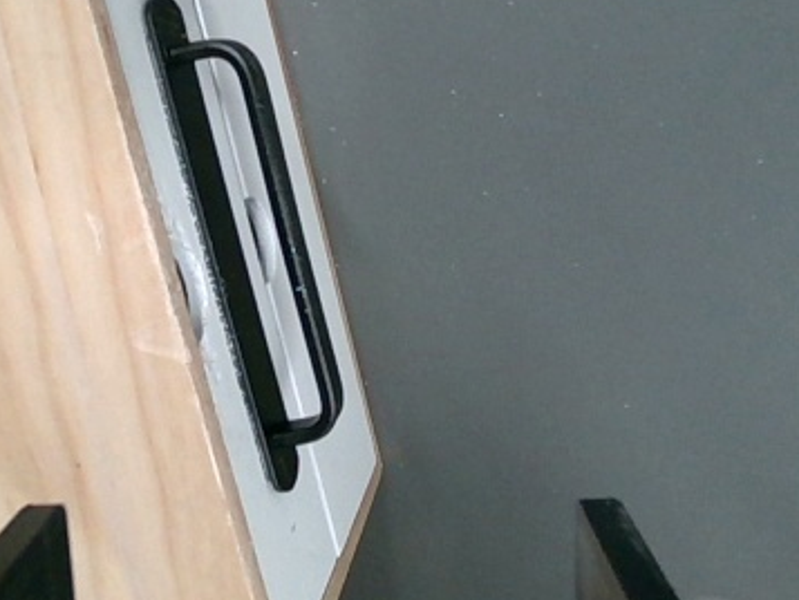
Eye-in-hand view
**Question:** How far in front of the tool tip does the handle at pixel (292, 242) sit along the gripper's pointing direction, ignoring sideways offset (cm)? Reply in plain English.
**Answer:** The along-axis distance from the fingertips to the handle at pixel (292, 242) works out to 18.6 cm.

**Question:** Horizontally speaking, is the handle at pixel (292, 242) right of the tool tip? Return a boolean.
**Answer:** False

